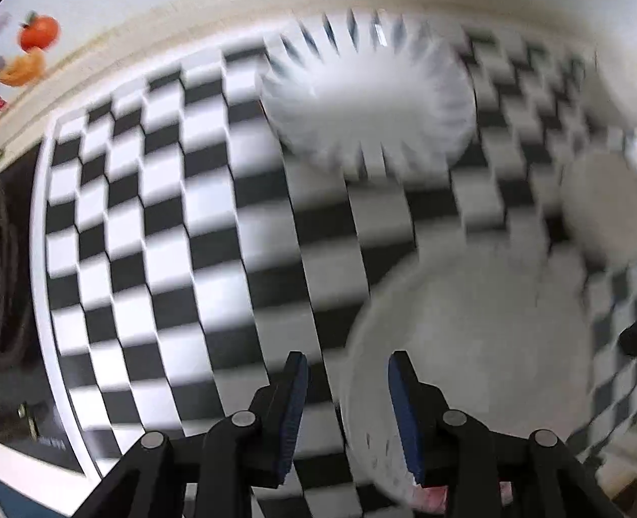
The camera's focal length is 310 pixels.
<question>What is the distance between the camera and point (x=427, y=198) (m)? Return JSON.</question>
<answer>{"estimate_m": 0.225}</answer>
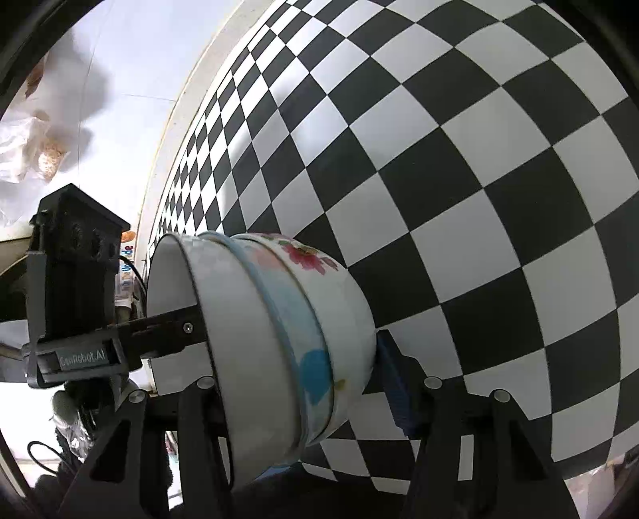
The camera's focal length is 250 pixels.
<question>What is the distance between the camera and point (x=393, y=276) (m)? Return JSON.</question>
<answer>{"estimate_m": 0.122}</answer>
